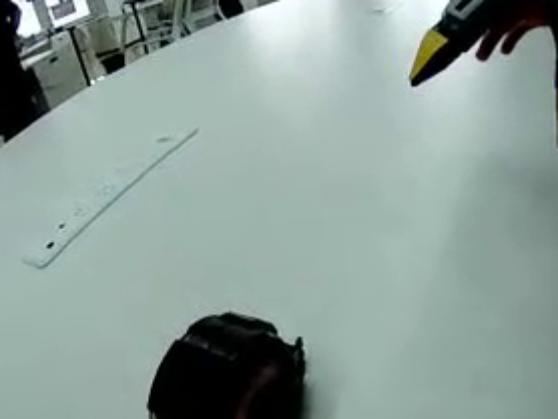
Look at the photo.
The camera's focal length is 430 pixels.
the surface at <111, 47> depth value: 403.1 centimeters.
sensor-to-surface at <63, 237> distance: 44.0 centimeters.
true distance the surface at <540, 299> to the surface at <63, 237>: 47.8 centimeters.
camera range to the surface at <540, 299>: 26.2 centimeters.
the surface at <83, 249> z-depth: 41.2 centimeters.
